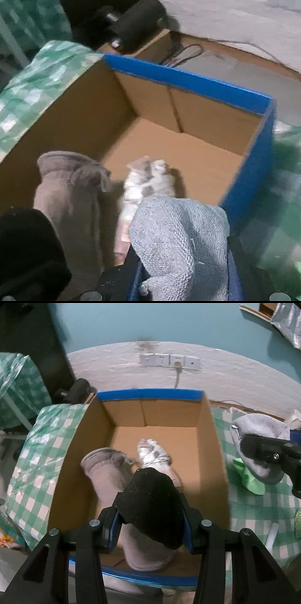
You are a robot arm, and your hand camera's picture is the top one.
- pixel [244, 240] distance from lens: 0.270 meters
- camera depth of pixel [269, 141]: 0.257 meters
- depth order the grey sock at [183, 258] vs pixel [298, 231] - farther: pixel [298, 231]
